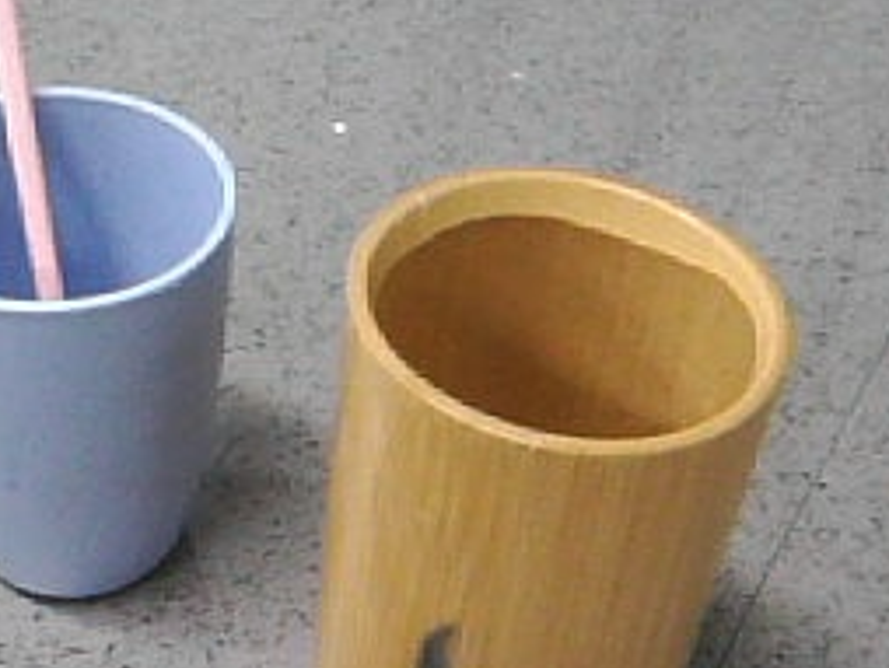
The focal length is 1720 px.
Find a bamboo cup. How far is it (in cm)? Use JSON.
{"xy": [568, 351], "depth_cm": 36.7}
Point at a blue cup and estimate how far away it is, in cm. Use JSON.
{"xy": [64, 410], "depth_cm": 36.0}
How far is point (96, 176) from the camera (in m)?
0.405
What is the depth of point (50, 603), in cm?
41.9
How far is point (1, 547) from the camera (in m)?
0.405
